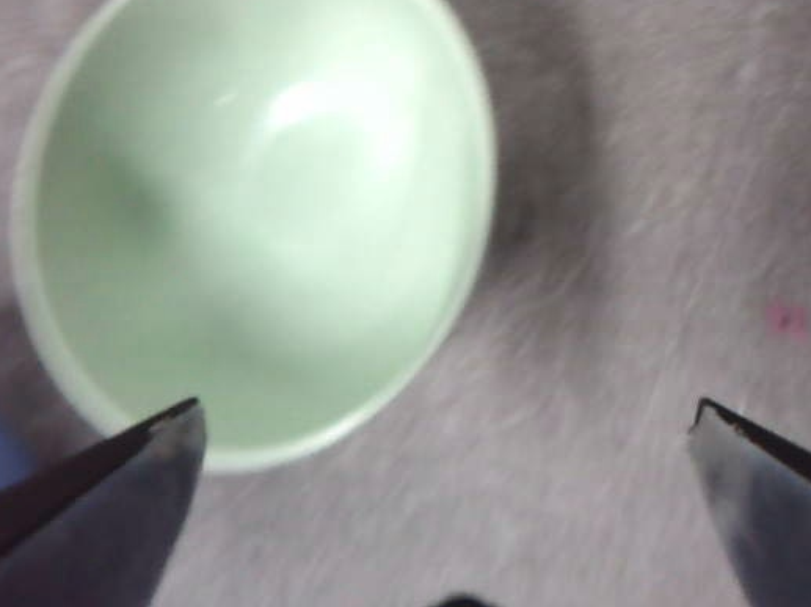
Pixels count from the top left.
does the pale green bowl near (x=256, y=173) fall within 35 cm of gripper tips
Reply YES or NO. YES.
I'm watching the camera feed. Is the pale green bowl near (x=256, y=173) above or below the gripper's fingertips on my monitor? Above.
